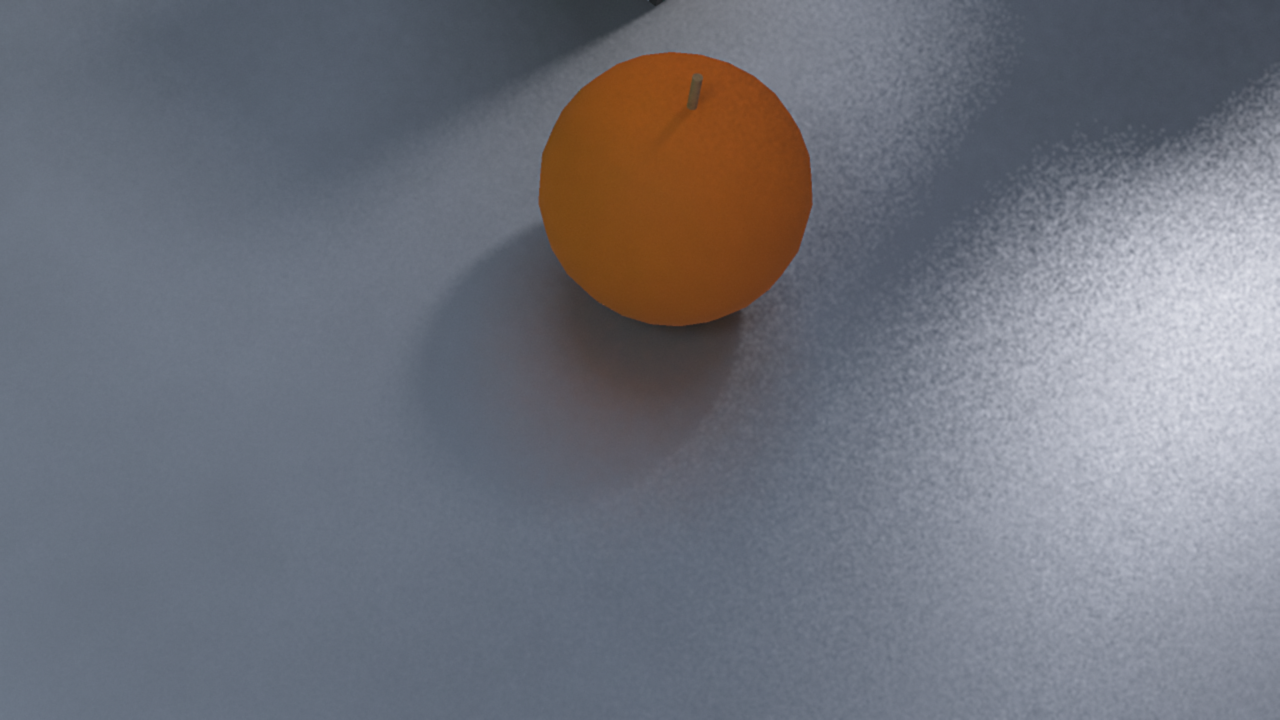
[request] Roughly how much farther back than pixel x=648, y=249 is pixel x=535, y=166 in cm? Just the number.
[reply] 6.9
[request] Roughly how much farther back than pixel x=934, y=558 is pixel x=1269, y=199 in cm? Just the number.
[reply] 7.5
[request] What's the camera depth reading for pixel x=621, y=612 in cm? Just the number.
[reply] 40.3
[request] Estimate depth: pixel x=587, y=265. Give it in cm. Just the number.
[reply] 41.5
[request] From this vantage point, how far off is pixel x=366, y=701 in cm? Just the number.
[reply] 38.5
